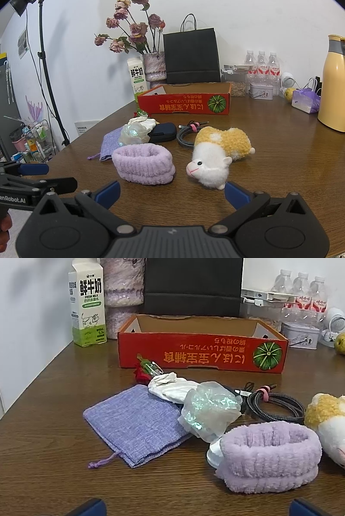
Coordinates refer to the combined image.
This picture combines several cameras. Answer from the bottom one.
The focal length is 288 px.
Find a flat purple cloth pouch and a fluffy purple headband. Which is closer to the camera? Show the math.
Flat purple cloth pouch: at (135, 424), depth ≈ 32.7 cm
Fluffy purple headband: at (271, 460), depth ≈ 23.7 cm
Depths: 23.7 < 32.7
Answer: fluffy purple headband
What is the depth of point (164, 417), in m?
0.330
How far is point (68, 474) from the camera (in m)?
0.269
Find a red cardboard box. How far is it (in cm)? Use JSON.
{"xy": [200, 355], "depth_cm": 52.3}
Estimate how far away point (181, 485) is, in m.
0.269
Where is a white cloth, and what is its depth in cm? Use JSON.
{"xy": [171, 387], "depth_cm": 35.4}
